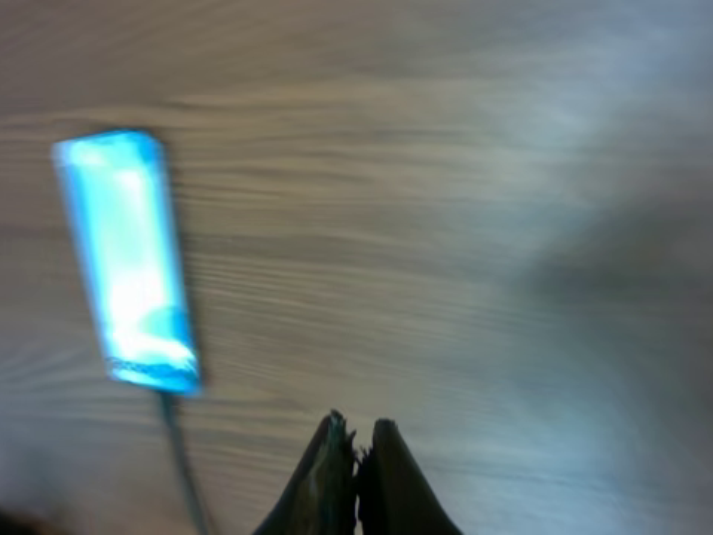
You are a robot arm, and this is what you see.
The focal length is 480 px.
### How far off is the spot at [637, 297] from whoever took this picture?
17.4cm

### depth of the spot at [501, 28]
17.4cm

### How far off is the spot at [678, 186] from whoever took this picture?
16.0cm

### Compare the depth of the spot at [577, 268] and the spot at [361, 210]; which is closer to the camera?
the spot at [577, 268]

